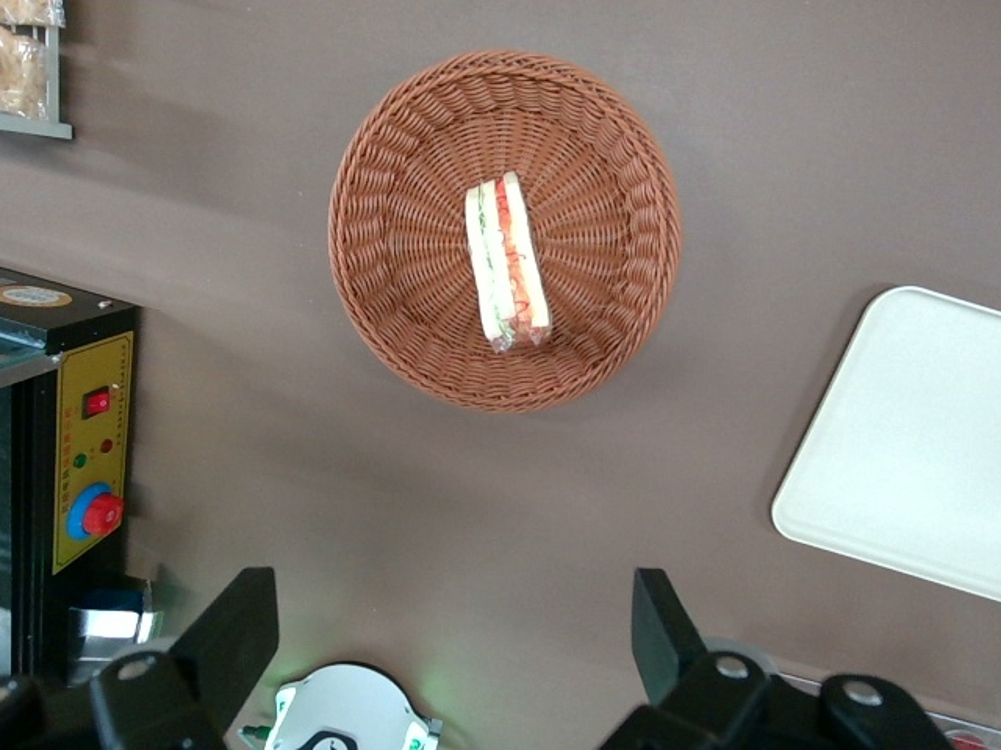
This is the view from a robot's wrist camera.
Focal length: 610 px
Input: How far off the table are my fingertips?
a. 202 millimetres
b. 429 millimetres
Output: b.
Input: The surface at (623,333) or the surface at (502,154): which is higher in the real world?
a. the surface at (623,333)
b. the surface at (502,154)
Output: a.
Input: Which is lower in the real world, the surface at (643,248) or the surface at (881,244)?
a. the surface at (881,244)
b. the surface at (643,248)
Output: a.
